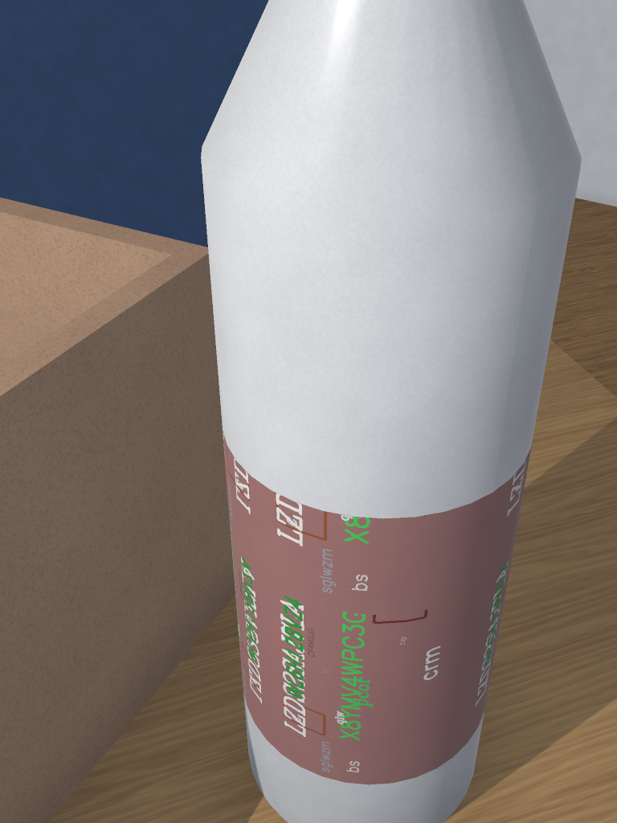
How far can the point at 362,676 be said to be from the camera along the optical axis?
0.252m

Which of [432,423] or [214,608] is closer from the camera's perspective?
[432,423]

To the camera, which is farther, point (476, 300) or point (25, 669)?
point (25, 669)

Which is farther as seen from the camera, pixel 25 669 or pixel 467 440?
pixel 25 669

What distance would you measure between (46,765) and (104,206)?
2.115 meters

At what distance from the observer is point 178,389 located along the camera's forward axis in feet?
1.023

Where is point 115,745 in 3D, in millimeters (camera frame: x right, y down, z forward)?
(-75, 129, 340)

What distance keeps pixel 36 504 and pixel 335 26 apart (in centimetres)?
16.1

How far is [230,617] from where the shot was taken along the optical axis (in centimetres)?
39.2

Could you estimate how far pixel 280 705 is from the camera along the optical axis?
10.87 inches

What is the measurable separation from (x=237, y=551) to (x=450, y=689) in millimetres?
77

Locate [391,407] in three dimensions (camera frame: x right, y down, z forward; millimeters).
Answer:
(19, -1, 197)

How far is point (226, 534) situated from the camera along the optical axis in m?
0.378

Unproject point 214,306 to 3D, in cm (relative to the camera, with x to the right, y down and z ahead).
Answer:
(-2.4, -2.6, 22.1)

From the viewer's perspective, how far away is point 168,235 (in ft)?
7.777

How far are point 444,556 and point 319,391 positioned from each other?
2.40 inches

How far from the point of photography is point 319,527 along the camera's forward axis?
22.2 cm

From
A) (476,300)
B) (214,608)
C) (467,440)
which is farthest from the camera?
(214,608)

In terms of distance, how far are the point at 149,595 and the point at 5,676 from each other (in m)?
0.073

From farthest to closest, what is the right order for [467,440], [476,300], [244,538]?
[244,538] → [467,440] → [476,300]

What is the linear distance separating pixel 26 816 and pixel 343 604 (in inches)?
5.98

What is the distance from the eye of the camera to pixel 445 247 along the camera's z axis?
0.175 meters

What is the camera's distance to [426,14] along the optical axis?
0.545 ft
